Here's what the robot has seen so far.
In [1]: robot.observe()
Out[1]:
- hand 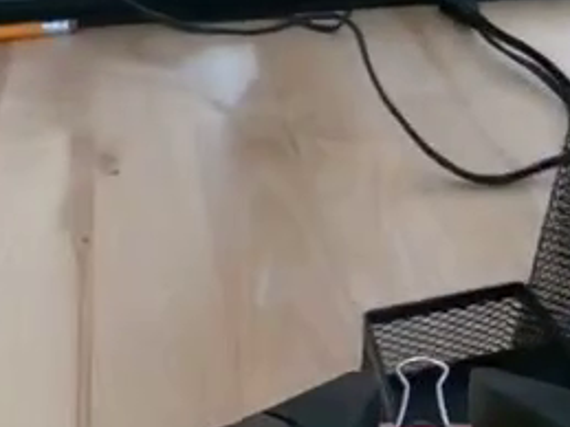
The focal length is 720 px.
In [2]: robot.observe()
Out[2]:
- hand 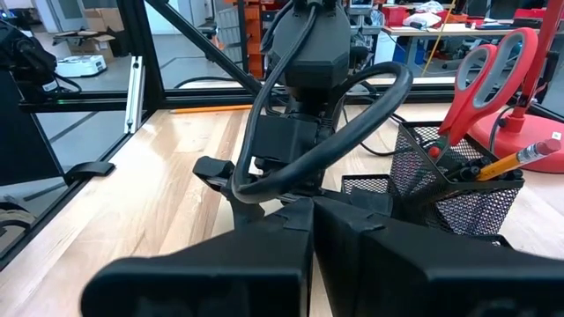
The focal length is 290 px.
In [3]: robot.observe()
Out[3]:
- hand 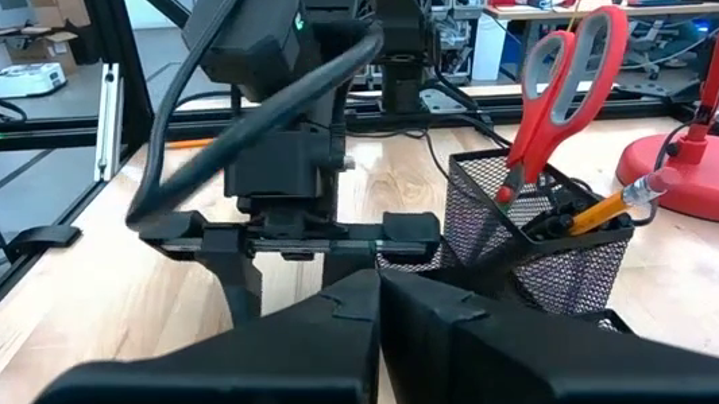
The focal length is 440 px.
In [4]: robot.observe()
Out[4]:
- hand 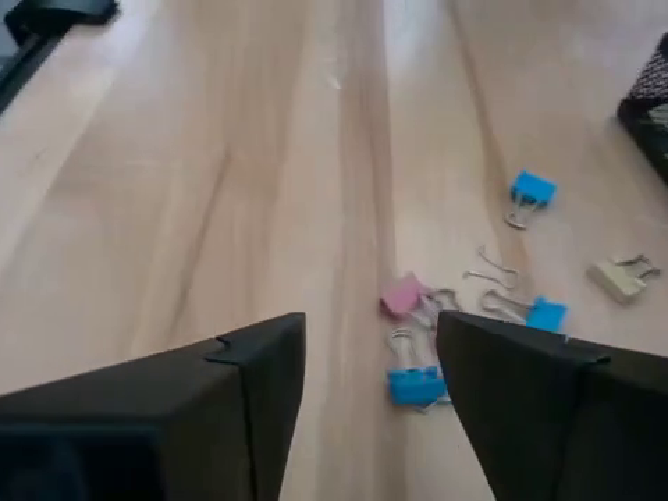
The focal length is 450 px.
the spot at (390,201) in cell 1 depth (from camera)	12.2 inches
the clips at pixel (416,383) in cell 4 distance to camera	5.3 inches
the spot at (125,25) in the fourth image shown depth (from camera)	10.4 inches
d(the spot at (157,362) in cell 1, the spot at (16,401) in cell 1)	1.8 inches
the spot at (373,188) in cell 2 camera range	12.4 inches
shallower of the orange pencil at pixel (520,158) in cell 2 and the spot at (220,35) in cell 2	The orange pencil at pixel (520,158) in cell 2
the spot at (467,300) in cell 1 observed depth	8.2 inches
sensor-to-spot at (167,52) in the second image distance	145.2 inches
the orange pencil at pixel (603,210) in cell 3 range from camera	9.3 inches
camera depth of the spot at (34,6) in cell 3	140.0 inches
